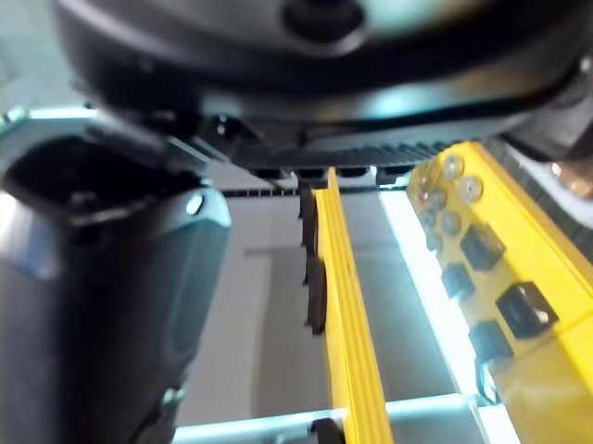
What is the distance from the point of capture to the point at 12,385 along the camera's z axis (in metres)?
0.04

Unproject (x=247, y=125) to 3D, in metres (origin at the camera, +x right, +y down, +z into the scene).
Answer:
(-0.010, -0.018, 0.049)

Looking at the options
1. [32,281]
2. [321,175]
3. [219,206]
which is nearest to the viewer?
[32,281]

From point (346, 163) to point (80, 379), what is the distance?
0.244 ft

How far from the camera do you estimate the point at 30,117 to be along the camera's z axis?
80mm

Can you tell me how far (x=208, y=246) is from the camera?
0.06 m

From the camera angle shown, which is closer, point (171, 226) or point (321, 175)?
point (171, 226)

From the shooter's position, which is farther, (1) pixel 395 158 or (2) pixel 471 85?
(1) pixel 395 158

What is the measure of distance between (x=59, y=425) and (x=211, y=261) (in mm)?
37

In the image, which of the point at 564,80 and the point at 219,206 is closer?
the point at 564,80

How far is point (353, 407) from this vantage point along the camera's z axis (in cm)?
40.4

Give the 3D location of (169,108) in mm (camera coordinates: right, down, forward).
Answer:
(-21, -19, 45)

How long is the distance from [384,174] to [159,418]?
0.337 ft

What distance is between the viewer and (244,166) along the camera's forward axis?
2.74 inches

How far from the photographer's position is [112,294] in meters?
0.05

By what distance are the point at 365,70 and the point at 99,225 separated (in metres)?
0.04

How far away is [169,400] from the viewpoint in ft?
0.22

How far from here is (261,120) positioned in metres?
0.05

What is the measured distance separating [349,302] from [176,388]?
0.46 m

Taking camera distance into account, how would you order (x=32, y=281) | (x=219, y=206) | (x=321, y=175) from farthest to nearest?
(x=321, y=175) > (x=219, y=206) > (x=32, y=281)

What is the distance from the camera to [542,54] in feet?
0.12

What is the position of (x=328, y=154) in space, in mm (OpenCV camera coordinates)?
(6, -17, 64)

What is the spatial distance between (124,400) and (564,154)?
0.14m
